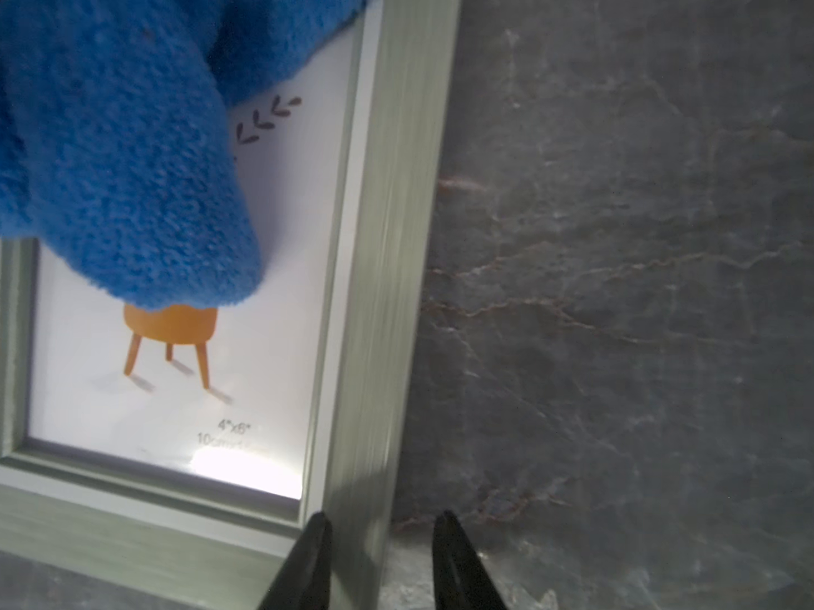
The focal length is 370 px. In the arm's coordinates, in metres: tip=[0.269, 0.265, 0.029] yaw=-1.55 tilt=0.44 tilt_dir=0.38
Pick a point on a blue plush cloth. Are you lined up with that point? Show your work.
Blue plush cloth: pixel (59, 135)
Going straight down, the gripper lands at: (402, 506)
Error right in the picture ≈ -0.060 m
Error up in the picture ≈ 0.084 m
Picture right, in the arm's axes = (cos(yaw), sin(yaw)) = (cos(-1.55), sin(-1.55)) = (0.021, -1.000)
Picture up, in the arm's axes = (-sin(yaw), cos(yaw)) = (1.000, 0.021)
Move = error right · picture right + error up · picture up = -0.060 · (0.021, -1.000) + 0.084 · (1.000, 0.021) = (0.083, 0.062) m
Target = tip + move = (0.269, 0.265) + (0.083, 0.062) = (0.352, 0.327) m
Distance to move = √(0.083² + 0.062²) = 0.104 m
Lined up (within 0.02 m)? 0.104 ≥ 0.02, so no
